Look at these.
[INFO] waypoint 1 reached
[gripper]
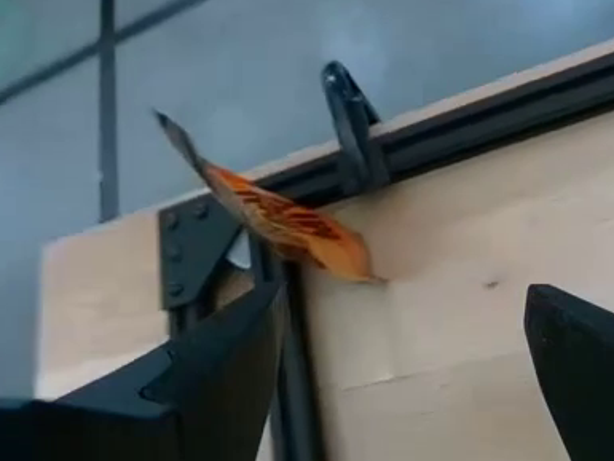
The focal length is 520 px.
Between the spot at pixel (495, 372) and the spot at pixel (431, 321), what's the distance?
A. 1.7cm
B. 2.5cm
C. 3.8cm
C.
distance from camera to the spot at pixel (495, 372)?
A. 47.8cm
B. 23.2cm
B.
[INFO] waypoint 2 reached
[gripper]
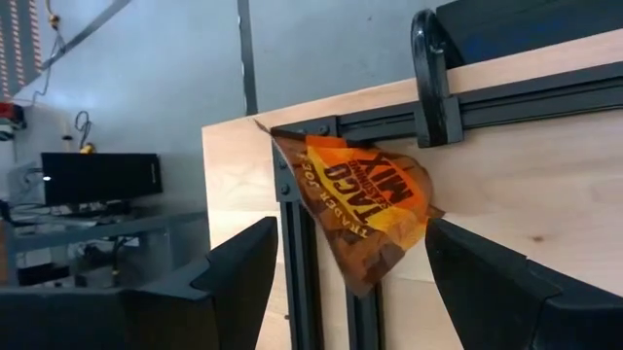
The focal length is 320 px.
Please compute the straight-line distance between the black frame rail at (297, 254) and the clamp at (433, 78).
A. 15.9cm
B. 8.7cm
A.
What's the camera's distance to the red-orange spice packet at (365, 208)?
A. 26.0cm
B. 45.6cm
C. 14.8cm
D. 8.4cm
C.
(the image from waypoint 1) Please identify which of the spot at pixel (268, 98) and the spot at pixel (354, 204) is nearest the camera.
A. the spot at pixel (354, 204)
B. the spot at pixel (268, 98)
A.
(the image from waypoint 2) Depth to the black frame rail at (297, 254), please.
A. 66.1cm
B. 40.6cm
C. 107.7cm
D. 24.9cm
D.
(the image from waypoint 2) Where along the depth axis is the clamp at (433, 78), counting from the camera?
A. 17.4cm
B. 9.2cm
A.
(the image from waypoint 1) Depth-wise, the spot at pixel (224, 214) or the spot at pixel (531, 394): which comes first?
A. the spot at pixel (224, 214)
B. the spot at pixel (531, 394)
B.
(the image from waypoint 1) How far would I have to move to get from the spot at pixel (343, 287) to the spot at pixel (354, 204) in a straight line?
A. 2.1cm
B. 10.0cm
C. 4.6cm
C.
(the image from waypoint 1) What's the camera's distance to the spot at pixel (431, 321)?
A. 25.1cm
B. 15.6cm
A.
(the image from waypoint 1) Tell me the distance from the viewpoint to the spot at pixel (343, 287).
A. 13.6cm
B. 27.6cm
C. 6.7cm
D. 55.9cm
B.
